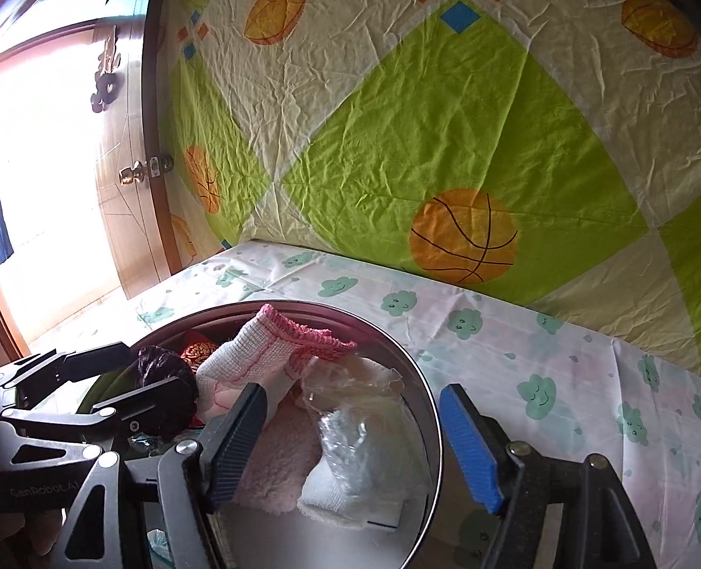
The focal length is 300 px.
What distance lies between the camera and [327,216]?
1.512 feet

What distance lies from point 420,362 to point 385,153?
0.855 ft

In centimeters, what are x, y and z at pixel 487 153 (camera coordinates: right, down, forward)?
(15.4, -15.3, 28.8)

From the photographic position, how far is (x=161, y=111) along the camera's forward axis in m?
0.562

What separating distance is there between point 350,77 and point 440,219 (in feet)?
0.753

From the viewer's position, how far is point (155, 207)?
0.642 metres

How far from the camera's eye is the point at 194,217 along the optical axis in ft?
2.370

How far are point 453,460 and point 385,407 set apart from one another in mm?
91

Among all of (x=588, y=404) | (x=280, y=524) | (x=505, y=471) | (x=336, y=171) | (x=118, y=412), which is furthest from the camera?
(x=336, y=171)

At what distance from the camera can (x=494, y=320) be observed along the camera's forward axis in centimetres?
34.4

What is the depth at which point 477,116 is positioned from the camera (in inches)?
10.75

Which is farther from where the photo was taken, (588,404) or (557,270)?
(557,270)

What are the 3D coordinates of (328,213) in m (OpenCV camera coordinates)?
(-0.034, -0.112, 0.456)

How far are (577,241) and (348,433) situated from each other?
33.4 cm

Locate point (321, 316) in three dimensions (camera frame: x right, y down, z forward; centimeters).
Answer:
(-2.5, 2.9, 26.0)

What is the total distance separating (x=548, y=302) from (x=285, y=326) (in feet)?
1.175

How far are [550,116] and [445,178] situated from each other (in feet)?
0.507

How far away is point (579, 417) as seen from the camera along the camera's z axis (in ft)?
0.648

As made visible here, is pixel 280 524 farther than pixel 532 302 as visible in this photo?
No

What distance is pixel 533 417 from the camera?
0.209 metres

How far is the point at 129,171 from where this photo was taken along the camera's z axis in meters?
0.587

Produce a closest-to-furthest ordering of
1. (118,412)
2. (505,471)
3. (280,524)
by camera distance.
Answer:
1. (505,471)
2. (118,412)
3. (280,524)

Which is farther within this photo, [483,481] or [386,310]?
[386,310]
